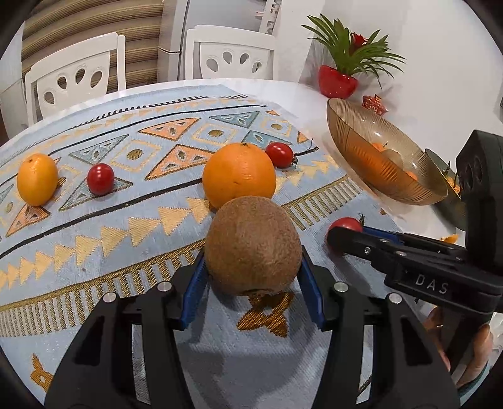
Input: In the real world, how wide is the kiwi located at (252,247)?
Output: roughly 4.9 centimetres
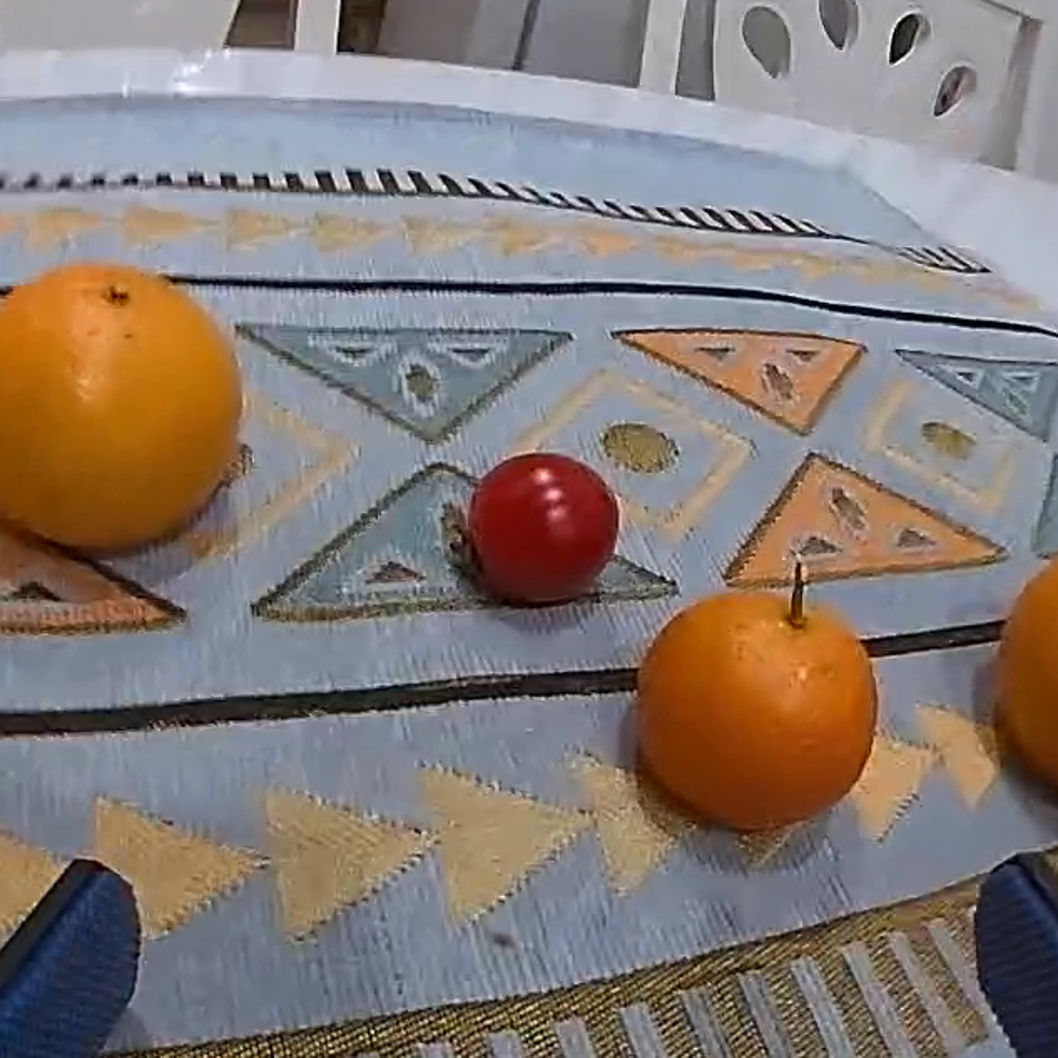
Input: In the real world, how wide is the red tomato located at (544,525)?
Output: roughly 2.9 centimetres
